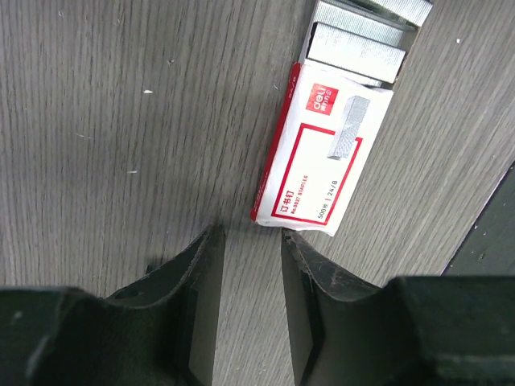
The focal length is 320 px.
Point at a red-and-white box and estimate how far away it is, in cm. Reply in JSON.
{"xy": [310, 177], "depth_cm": 13.1}
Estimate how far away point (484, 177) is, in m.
0.155
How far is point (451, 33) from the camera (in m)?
0.124
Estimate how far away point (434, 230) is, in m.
0.166
